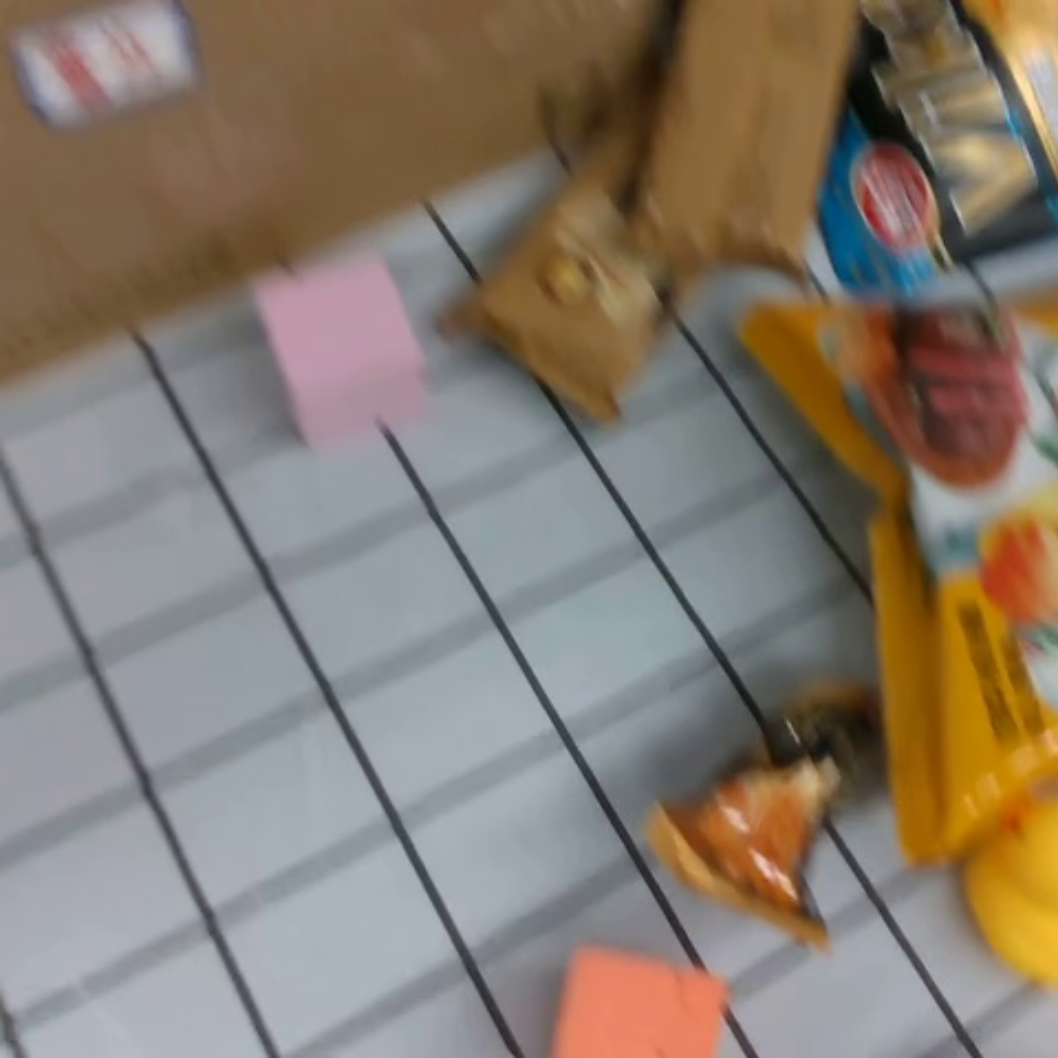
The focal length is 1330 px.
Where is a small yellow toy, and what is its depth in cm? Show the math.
Location: (1048, 882)
Opposite edges: (1025, 977), (1042, 799)
Apparent size = √((1042 - 1025)² + (977 - 799)²) = 179 px
Real size ≈ 4.5 cm
Depth = focal length · real size / apparent size = 1330 · 4.5 / 179 = 33.4 cm
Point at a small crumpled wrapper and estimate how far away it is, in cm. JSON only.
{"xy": [750, 838], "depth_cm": 31.9}
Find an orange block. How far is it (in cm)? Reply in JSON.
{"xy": [640, 1010], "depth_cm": 30.8}
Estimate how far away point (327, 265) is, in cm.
42.2
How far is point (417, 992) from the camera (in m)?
0.332
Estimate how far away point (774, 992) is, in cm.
34.2
